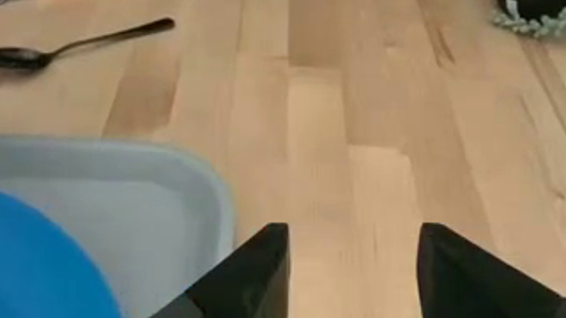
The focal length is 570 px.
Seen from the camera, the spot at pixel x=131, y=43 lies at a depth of 53.7cm.
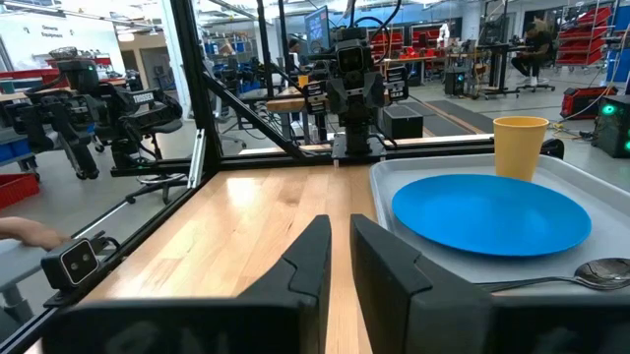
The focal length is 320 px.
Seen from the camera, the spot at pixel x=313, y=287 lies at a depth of 6.1cm.
